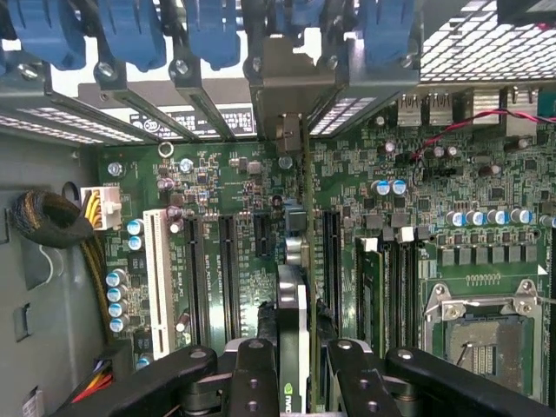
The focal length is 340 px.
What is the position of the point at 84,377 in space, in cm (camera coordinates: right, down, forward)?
(-10.6, 9.1, 18.7)

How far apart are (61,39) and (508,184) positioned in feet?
0.764

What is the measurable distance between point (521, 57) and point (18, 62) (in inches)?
6.93

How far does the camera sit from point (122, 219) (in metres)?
0.201

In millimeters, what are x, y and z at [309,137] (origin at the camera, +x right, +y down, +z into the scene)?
(19, -44, 200)

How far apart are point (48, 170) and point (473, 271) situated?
24.4 cm

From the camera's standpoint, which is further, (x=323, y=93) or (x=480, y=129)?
(x=480, y=129)

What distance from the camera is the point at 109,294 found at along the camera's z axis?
0.647 feet

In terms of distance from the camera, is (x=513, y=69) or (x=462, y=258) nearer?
(x=513, y=69)

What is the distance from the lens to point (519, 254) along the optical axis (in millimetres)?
207

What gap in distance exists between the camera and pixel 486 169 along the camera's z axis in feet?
0.660

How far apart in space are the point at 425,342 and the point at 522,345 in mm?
64

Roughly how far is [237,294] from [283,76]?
0.146m

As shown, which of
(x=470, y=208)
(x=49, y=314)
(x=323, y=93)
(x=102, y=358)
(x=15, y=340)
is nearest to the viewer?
(x=323, y=93)

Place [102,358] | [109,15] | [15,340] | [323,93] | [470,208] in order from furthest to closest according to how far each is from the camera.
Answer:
[470,208], [102,358], [15,340], [323,93], [109,15]

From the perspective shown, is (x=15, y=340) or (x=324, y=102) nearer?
(x=324, y=102)

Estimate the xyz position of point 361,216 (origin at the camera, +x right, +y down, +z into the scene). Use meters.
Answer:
(0.051, 0.003, 0.206)

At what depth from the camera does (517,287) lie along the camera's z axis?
212 millimetres

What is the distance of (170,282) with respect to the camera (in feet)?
0.665

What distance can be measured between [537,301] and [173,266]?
0.744ft

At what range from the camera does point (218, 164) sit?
0.202m

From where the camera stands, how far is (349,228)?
0.207m

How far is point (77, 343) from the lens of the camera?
18.3 cm
